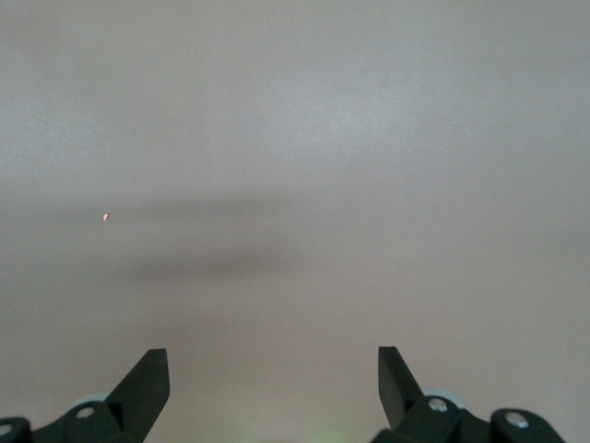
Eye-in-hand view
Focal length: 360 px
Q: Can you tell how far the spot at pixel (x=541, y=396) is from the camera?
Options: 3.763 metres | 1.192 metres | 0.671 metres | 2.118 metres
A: 0.671 metres
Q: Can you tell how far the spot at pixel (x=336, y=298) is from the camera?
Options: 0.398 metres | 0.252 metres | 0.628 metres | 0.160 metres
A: 0.628 metres
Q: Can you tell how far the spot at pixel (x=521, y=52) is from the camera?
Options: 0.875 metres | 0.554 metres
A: 0.554 metres
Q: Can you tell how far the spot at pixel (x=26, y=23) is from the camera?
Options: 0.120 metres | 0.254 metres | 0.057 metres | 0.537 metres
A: 0.537 metres
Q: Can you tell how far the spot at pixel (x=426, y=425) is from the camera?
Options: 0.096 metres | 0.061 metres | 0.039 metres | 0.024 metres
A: 0.096 metres
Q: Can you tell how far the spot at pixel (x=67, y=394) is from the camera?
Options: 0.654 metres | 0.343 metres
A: 0.654 metres
